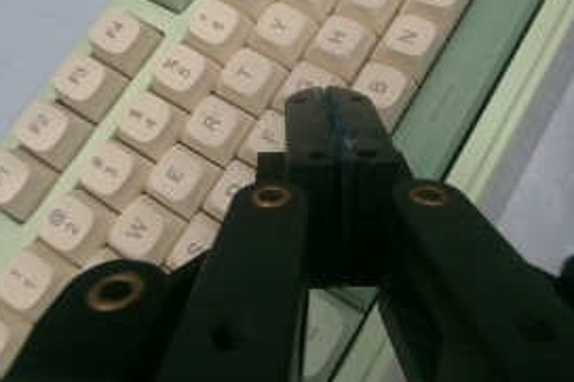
State whether the green space bar lies to the right or left of the cream letter keys as seen in the image. Answer: right
Is one of the cream letter keys over 4 cm across? (yes/no) Answer: No
